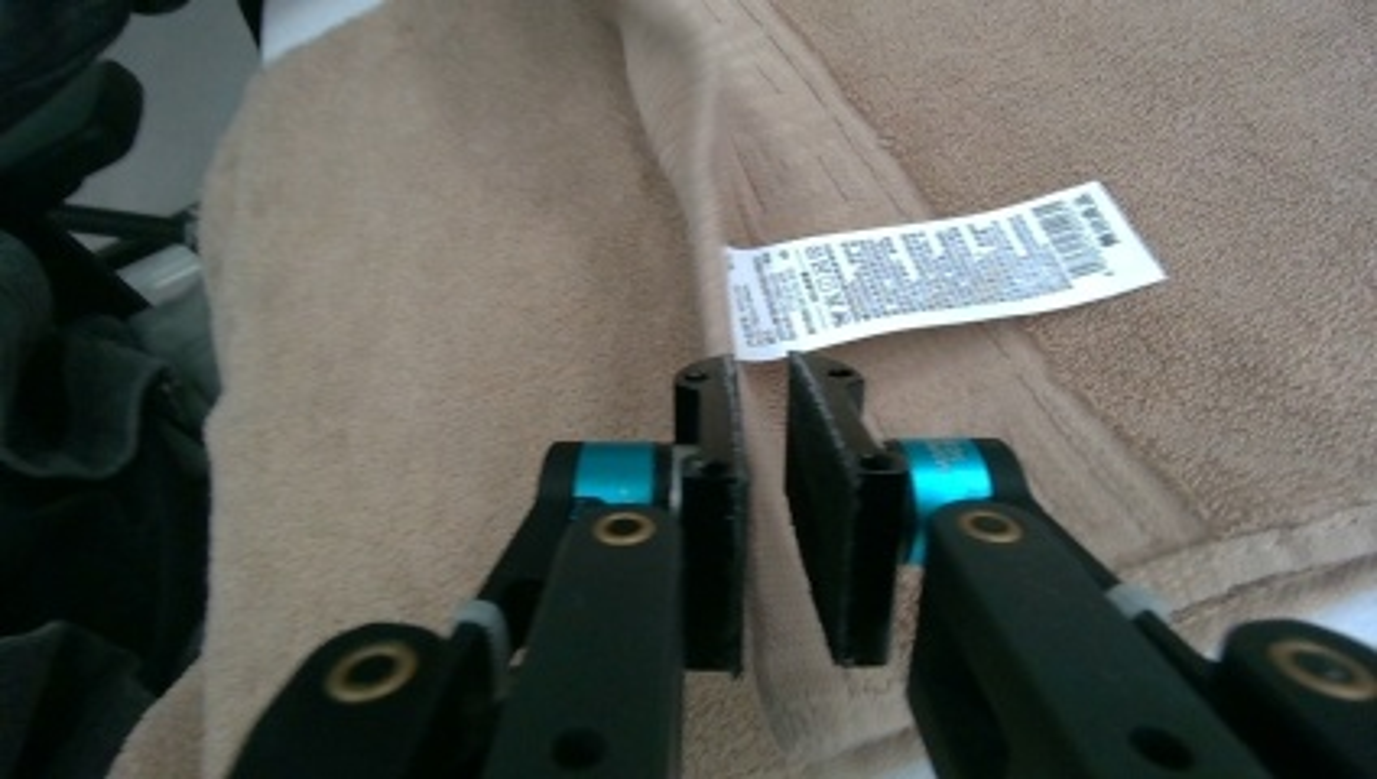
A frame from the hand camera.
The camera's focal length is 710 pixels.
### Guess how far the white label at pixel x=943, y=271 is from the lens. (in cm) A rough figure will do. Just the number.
18

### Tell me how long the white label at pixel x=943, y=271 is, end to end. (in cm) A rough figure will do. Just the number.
10

